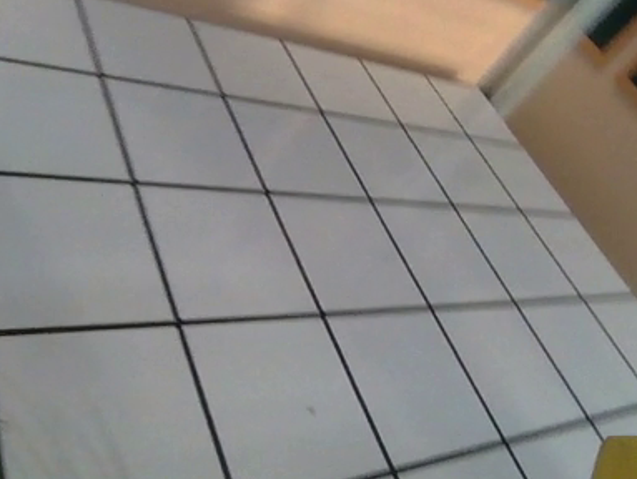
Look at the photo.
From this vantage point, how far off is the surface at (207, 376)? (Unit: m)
Looks like 0.336 m.

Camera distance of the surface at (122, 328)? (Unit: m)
The camera is 0.326 m from the surface at (122, 328).

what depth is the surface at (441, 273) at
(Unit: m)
Somewhere near 0.510 m.

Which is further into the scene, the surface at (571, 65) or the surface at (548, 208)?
The surface at (571, 65) lies farther out.

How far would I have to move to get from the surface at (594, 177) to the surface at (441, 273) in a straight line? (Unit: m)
Roughly 0.364 m.

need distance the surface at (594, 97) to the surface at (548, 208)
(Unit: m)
Straight line: 0.186 m.

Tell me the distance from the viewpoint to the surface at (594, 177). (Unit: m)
Its depth is about 0.781 m.

